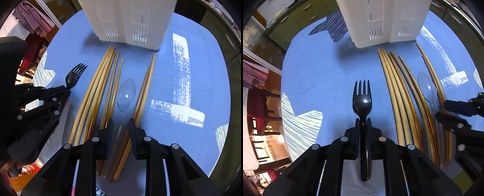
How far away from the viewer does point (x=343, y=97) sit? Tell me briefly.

14.3 centimeters, roughly.

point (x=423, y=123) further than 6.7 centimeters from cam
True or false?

true

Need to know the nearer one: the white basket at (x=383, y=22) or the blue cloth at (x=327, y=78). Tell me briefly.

It's the white basket.

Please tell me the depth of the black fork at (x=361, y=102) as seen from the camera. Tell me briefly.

I'd say 12.8 centimeters.

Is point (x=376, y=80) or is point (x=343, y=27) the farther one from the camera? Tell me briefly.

point (x=343, y=27)

